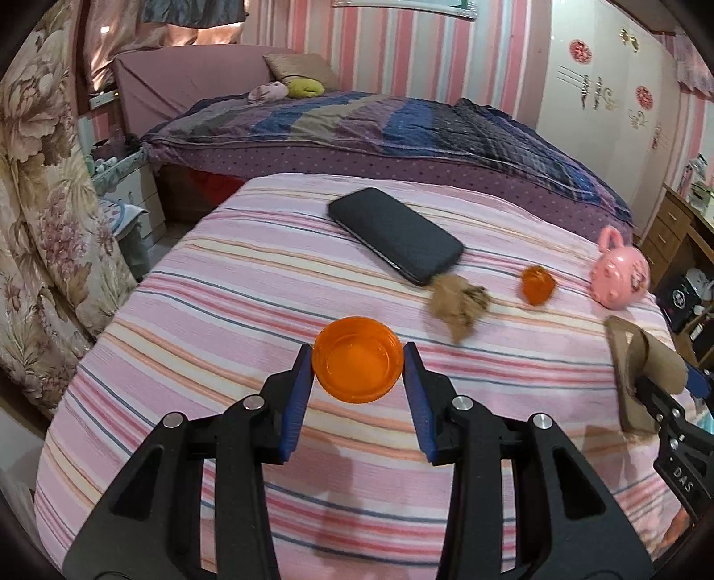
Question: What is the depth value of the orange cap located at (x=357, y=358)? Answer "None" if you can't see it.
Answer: 11.5 centimetres, roughly.

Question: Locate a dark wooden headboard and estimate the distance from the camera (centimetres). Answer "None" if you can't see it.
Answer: None

